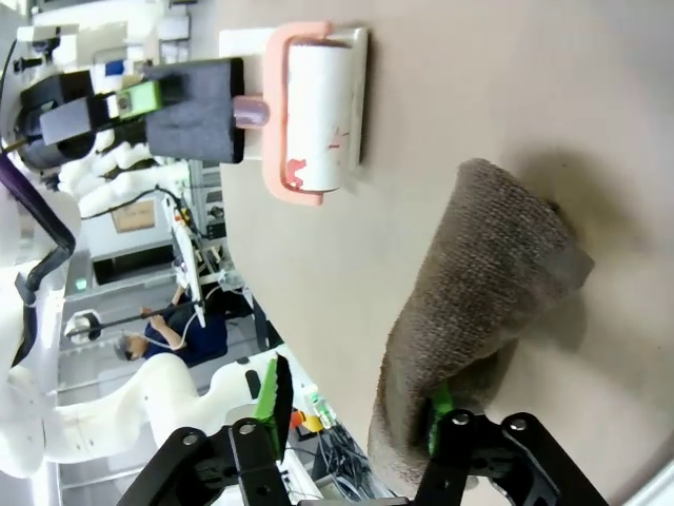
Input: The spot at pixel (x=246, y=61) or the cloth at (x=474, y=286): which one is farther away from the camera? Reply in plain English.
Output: That would be the spot at pixel (x=246, y=61).
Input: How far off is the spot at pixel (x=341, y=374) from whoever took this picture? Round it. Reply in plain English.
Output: Roughly 43 centimetres.
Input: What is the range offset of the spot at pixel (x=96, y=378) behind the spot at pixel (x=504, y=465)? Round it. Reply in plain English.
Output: Close to 325 centimetres.
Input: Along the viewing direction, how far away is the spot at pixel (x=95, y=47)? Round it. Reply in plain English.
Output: Depth: 385 centimetres.
